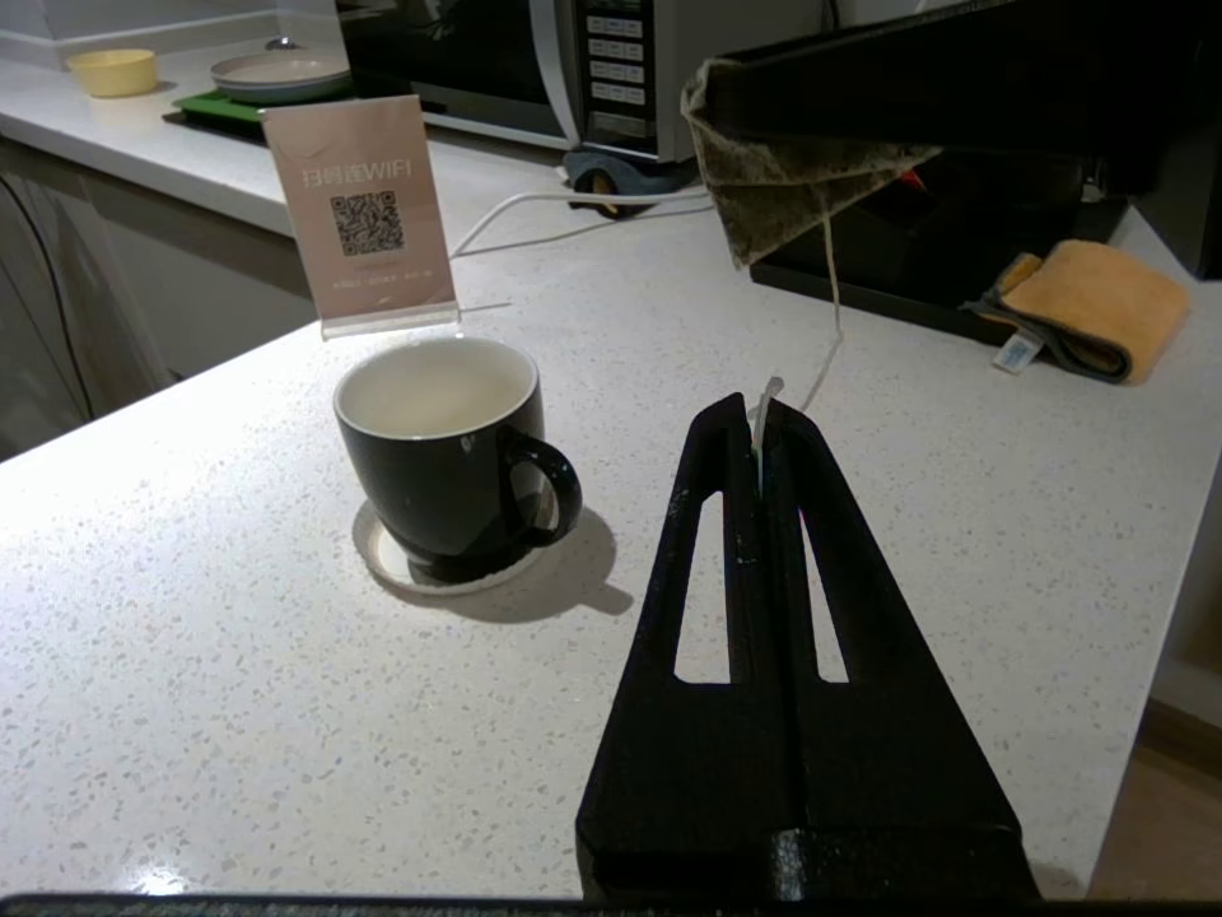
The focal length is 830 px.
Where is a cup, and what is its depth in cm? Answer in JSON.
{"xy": [438, 470], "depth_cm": 35.2}
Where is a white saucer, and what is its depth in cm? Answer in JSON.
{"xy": [388, 567], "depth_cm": 41.6}
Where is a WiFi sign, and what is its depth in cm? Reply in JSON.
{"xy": [363, 212], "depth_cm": 57.3}
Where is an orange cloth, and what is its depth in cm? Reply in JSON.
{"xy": [1095, 307], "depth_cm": 57.0}
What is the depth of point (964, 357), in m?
0.577
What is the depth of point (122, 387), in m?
1.480
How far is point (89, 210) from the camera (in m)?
1.173
